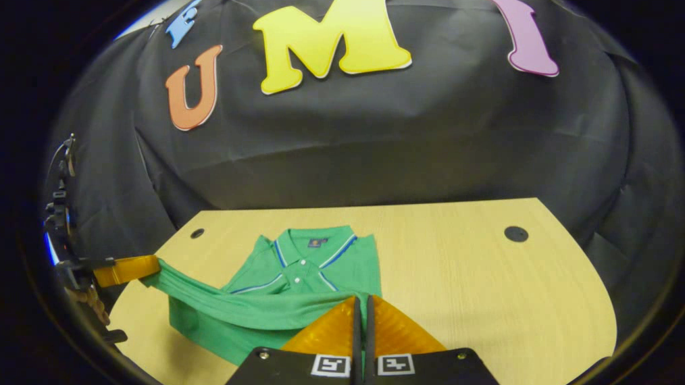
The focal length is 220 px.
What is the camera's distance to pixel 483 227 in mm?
371

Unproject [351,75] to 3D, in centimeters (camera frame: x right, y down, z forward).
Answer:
(1.3, -28.7, 40.5)

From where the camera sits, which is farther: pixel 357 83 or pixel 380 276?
pixel 357 83

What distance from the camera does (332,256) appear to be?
389 millimetres

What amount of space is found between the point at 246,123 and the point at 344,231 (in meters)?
0.41

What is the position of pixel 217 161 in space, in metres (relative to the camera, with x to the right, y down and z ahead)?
(-0.387, -0.115, 0.588)

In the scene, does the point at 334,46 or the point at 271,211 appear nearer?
the point at 334,46

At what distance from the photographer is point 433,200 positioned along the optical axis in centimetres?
49.7

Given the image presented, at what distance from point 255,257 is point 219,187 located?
0.36 m

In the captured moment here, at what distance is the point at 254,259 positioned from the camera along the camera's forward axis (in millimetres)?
411

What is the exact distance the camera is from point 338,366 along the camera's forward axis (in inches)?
2.20

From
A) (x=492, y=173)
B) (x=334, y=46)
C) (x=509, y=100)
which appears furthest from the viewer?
(x=492, y=173)

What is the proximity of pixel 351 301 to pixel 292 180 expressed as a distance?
1.536 feet

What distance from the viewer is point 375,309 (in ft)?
0.37

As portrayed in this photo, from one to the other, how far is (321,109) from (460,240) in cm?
42.5

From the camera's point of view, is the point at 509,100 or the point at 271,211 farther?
the point at 271,211

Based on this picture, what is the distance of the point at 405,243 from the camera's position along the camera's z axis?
1.268 ft

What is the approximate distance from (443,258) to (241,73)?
68.6 cm

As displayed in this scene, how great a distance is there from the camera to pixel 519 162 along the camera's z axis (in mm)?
379

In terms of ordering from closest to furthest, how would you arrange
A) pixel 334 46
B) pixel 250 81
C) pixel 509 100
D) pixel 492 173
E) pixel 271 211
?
1. pixel 509 100
2. pixel 334 46
3. pixel 492 173
4. pixel 250 81
5. pixel 271 211

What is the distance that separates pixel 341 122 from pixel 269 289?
1.323 ft

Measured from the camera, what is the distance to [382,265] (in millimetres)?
348

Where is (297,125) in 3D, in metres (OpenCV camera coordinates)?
(-0.108, -0.178, 0.483)
